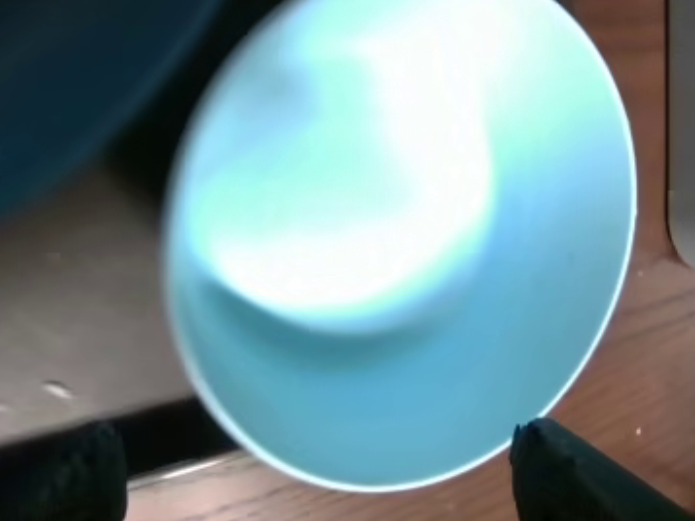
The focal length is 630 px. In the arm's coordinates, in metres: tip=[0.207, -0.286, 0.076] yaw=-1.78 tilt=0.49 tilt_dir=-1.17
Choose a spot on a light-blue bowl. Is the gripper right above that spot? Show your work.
Light-blue bowl: pixel (372, 411)
Going straight down, the gripper lands at: (215, 340)
Offset right in the image ≈ 0.042 m
Offset up in the image ≈ -0.026 m
Image right, in the arm's axes = (cos(yaw), sin(yaw)) = (cos(-1.78), sin(-1.78)) = (-0.208, -0.978)
Image up, in the arm's axes = (-sin(yaw), cos(yaw)) = (0.978, -0.208)
Move = offset right × image right + offset up × image up = 0.042 × (-0.208, -0.978) + (-0.026) × (0.978, -0.208) = (-0.034, -0.036) m
Target = tip + move = (0.207, -0.286) + (-0.034, -0.036) = (0.173, -0.322) m
Distance to move = √((-0.034)² + (-0.036)²) = 0.050 m
Lined up (within 0.02 m)? 0.050 ≥ 0.02, so no
